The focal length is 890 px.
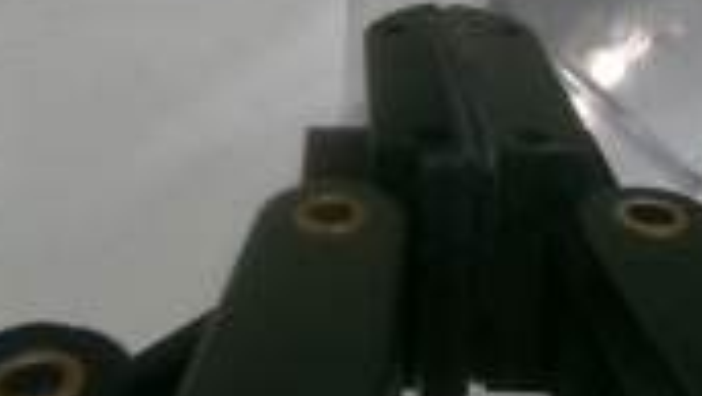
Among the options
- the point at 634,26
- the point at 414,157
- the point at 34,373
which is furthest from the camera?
the point at 634,26

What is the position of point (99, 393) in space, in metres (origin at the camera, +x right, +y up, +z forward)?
(-0.018, -0.014, 0.065)

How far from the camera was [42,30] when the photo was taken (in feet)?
0.554

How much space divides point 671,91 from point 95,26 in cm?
11.0

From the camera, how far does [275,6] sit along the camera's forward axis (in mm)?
172

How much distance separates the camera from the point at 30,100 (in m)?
0.163

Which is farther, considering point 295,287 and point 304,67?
point 304,67

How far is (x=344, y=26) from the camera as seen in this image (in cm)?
17.0

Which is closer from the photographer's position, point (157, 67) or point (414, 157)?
point (414, 157)

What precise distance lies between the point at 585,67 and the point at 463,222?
9.1 centimetres

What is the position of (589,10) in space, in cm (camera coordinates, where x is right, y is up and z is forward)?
(4.7, 3.7, 17.3)

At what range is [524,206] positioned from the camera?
0.087 metres

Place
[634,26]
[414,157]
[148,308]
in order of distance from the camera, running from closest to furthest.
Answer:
[414,157] → [148,308] → [634,26]

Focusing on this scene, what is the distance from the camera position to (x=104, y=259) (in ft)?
0.494

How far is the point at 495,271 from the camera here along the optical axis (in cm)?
8.9

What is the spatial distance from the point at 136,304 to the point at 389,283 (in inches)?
3.35

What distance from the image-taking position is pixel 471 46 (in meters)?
0.111

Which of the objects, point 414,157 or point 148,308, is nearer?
point 414,157

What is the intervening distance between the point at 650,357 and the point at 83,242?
10.9 cm

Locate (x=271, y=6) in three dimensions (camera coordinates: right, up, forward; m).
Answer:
(-0.015, 0.037, 0.172)

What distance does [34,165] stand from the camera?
0.157 meters

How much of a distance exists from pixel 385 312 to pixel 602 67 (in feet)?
0.373
